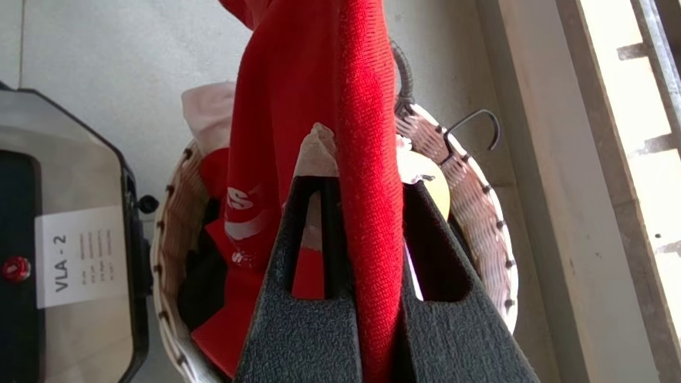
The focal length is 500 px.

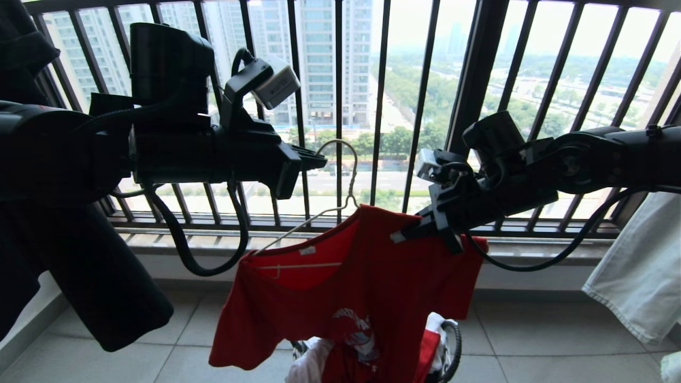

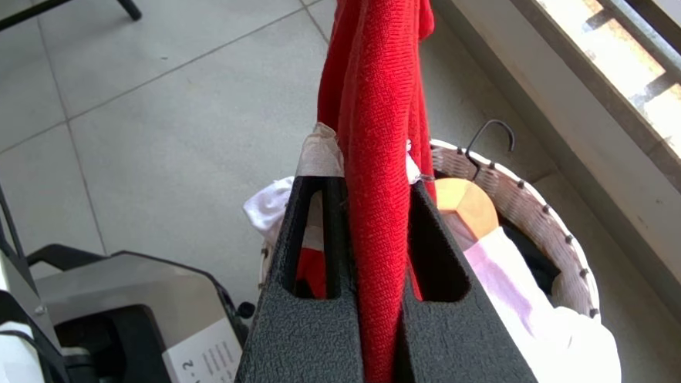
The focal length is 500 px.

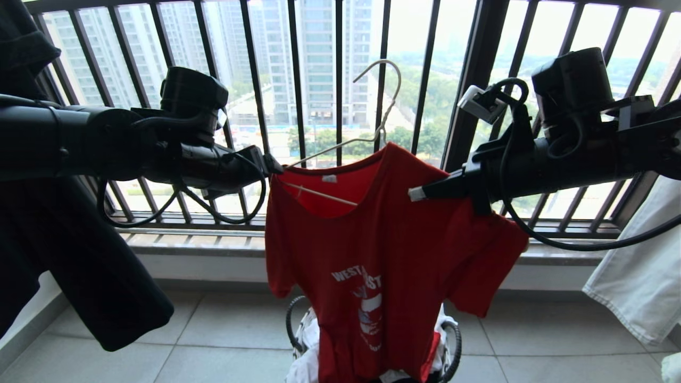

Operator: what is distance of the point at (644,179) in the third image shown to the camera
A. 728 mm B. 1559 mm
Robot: A
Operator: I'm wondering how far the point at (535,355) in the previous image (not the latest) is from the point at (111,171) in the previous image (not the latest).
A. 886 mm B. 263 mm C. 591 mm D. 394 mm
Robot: A
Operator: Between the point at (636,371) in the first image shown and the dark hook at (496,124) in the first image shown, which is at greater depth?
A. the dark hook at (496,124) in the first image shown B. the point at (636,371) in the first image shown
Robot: A
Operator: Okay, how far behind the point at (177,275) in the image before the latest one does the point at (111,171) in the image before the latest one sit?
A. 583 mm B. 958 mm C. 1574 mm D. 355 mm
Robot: D
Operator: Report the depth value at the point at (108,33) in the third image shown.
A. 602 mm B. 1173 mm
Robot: B
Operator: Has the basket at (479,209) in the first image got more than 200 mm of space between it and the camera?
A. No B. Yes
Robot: B
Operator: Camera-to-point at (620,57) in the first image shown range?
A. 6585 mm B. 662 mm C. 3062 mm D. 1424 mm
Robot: B
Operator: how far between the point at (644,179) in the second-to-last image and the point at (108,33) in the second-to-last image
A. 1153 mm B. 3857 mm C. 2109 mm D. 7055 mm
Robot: A
